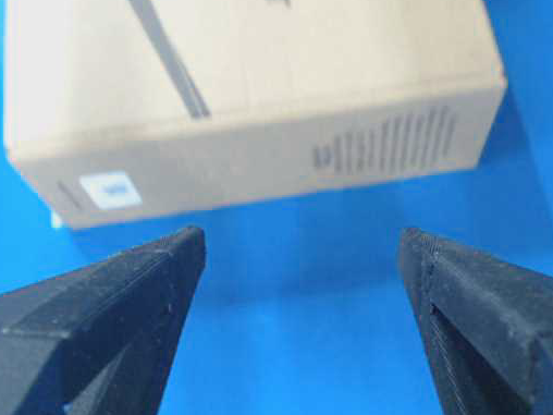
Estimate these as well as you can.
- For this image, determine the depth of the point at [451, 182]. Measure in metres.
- Estimated at 0.347m.
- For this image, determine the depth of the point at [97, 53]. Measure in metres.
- Estimated at 0.297m.
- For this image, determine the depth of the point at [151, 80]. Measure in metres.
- Estimated at 0.293m.
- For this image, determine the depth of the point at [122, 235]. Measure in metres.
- Estimated at 0.349m.
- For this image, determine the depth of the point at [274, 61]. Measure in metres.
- Estimated at 0.293m.
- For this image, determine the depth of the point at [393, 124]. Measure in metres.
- Estimated at 0.301m.
